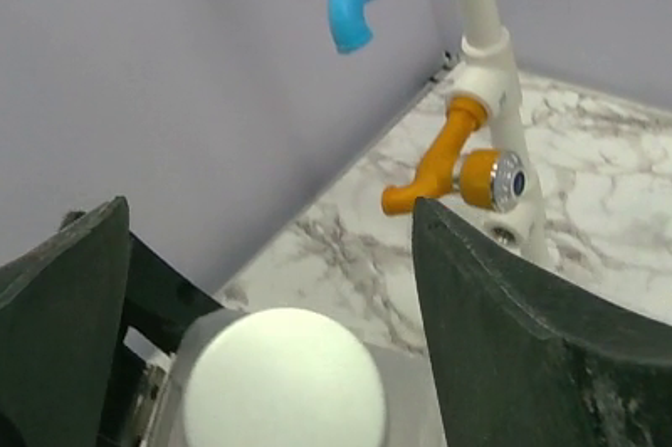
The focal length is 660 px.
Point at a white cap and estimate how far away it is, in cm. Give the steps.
Location: (283, 409)
Edge pixels: (183, 418), (387, 418)
Apparent span = 387 - 183 = 204 px
Physical span ≈ 3.9 cm
Depth = focal length × physical span / apparent span = 660 × 3.9 / 204 = 12.6 cm
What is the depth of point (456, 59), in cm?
98.2
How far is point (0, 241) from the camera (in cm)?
63.2
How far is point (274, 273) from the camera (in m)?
0.798
